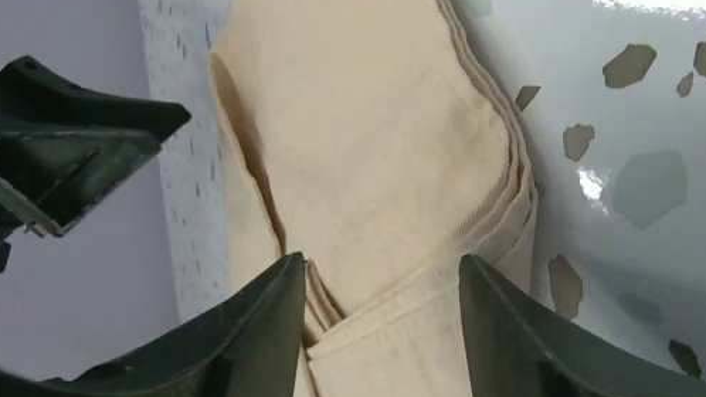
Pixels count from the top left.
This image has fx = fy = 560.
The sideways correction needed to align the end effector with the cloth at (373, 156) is 0.004 m to the left.
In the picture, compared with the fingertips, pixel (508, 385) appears lower.
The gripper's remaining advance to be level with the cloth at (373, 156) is 0.069 m.
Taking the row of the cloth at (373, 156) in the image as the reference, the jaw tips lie below it.
